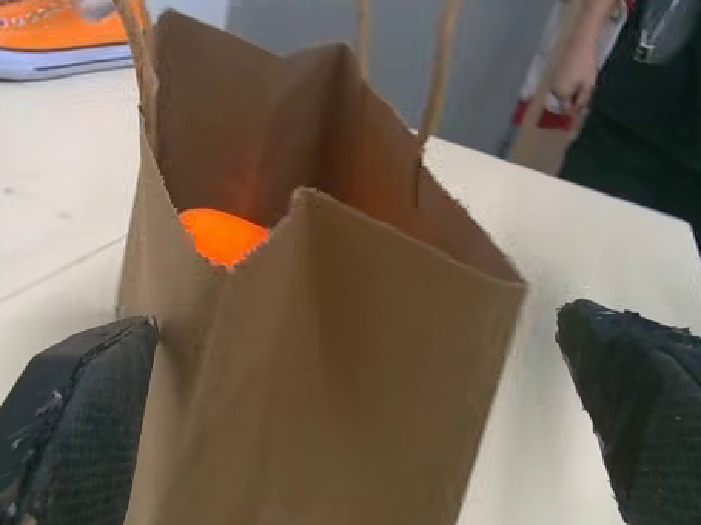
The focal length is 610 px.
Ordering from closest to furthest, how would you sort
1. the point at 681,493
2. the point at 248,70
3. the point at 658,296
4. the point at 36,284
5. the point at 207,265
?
the point at 681,493, the point at 207,265, the point at 248,70, the point at 36,284, the point at 658,296

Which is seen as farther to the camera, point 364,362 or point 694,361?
point 364,362

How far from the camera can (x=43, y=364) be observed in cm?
7.2

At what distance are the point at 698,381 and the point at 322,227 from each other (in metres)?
0.065

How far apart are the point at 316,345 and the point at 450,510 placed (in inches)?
1.76

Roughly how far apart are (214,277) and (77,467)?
0.039 m

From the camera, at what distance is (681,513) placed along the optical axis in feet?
0.232

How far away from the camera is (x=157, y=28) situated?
0.229m

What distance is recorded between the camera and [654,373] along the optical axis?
0.077 metres

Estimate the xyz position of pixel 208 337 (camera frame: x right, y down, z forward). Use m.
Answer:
(-0.023, 0.012, 0.099)

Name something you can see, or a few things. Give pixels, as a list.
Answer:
- person [689, 66]

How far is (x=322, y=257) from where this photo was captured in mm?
115

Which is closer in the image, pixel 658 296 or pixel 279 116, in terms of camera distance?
pixel 279 116

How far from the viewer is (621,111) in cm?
93.5

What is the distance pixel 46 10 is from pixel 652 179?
0.833 m

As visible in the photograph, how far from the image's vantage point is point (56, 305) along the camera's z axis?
305mm

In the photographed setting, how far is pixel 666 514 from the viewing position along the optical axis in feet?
0.240

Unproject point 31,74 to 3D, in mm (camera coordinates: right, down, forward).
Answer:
(-295, -174, 555)
